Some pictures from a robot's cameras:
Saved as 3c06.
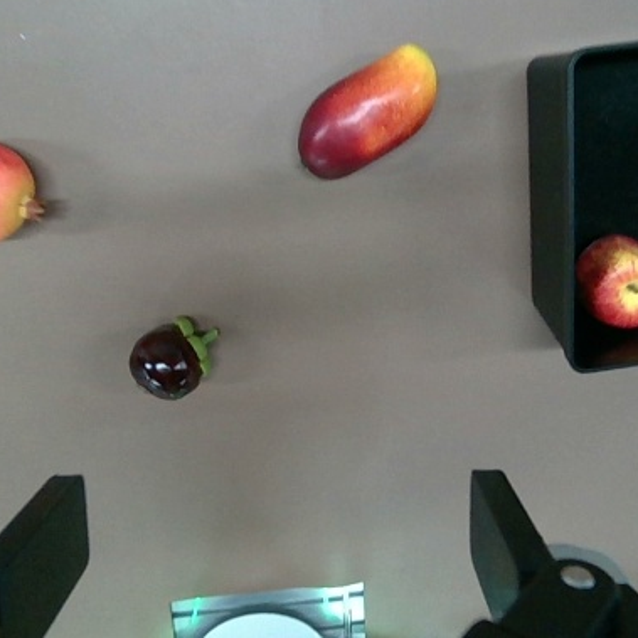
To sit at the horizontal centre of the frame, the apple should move left.
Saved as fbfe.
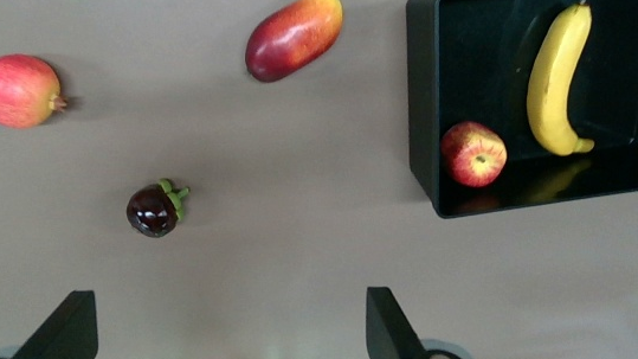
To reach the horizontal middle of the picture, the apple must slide left.
